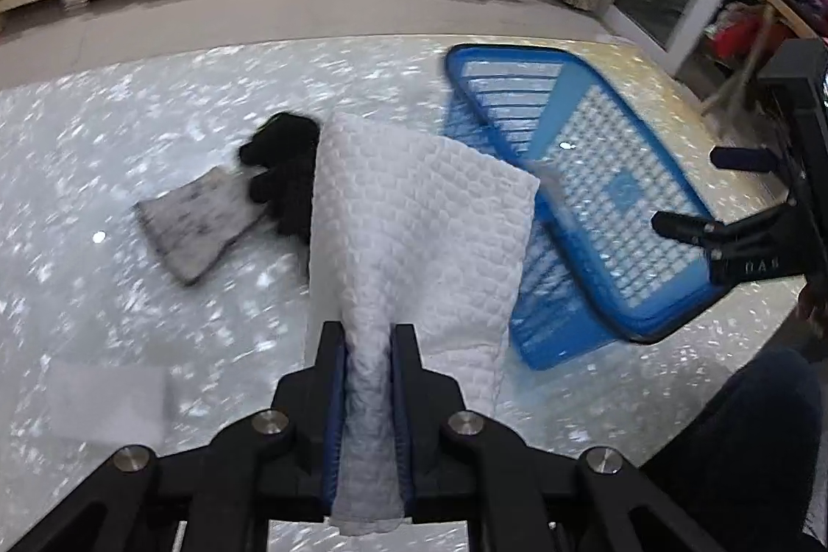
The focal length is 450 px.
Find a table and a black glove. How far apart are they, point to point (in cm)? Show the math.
Table: pixel (63, 180), depth ≈ 36.0 cm
Black glove: pixel (288, 172), depth ≈ 34.9 cm
Gap in the image plane ≈ 22.7 cm
Depth gap = 36.0 - 34.9 = 1.1 cm
Straight-line distance = √(gap in the image plane² + depth gap²) = √(22.7² + 1.1²) = 22.7 cm
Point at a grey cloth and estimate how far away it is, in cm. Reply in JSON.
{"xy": [201, 228], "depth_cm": 34.7}
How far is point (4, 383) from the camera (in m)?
0.24
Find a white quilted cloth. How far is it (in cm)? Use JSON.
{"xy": [418, 230], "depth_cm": 11.5}
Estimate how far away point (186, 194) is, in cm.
36.5
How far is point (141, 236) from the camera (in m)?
0.34
